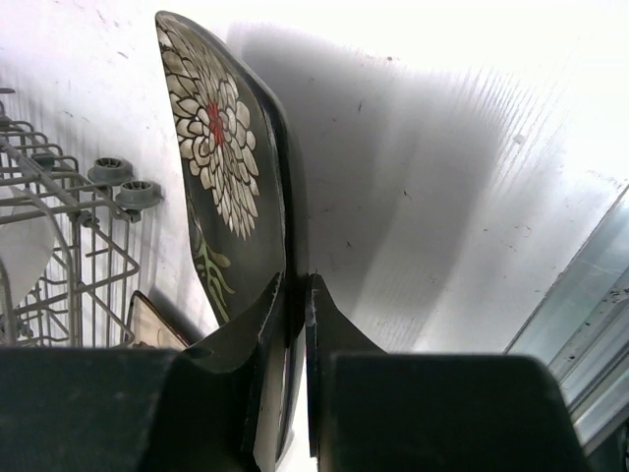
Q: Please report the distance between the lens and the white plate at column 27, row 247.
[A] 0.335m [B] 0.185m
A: [A] 0.335m
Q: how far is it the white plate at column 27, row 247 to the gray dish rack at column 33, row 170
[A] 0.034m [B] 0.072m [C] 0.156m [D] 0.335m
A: [B] 0.072m
